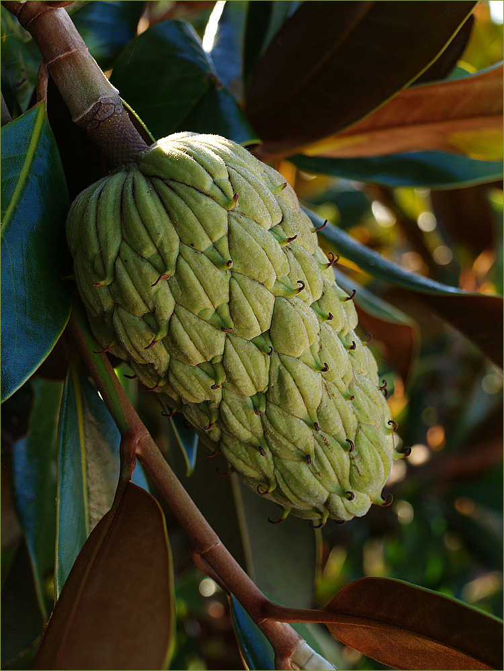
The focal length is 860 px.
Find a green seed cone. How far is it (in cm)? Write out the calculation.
Position in the image: (236, 321)
Opposite edges: (126, 165), (367, 509)
Size in pixels = sqrt((367 - 126)^2 + (509 - 165)^2) = 420 px
True size ≈ 9.3 cm
Distance = focal length * true size / size in pixels = 860 * 9.3 / 420 = 19.0 cm
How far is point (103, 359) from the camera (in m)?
0.20
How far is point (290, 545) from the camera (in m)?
0.28
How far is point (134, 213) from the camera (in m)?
0.18
